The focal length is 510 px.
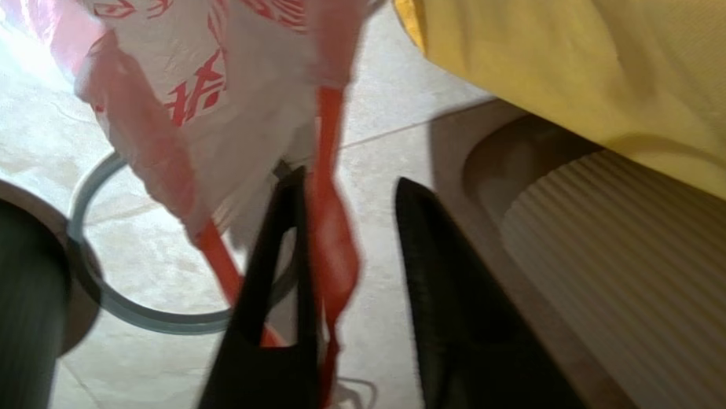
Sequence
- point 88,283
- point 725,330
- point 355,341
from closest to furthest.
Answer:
point 725,330, point 88,283, point 355,341

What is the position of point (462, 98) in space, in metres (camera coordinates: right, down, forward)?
(0.104, -0.112, 0.550)

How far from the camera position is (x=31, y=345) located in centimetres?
39.6

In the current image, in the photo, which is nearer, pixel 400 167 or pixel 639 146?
pixel 639 146

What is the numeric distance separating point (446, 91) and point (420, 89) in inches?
1.17

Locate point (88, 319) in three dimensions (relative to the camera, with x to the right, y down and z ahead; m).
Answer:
(-0.320, 0.134, 0.557)

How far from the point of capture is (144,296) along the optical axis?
1.847 ft

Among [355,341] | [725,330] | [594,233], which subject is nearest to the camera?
[725,330]

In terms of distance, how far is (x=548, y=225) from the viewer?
46.0 centimetres

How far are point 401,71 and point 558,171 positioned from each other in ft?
0.58

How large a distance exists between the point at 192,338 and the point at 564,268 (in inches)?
17.15

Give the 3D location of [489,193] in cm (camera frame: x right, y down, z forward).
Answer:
(13.0, -1.1, 54.5)

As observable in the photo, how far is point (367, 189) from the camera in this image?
1.890ft

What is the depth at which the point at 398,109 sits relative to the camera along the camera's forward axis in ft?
1.75

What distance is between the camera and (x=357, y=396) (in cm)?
75.7

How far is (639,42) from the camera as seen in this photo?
0.25 metres

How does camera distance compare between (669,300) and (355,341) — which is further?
(355,341)

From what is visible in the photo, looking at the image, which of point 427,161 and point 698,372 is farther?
point 427,161

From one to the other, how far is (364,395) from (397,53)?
50.6cm

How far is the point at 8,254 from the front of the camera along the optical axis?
424 mm

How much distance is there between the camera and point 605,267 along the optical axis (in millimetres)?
406

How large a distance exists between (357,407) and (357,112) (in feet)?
1.55

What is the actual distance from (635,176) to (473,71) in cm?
15.8
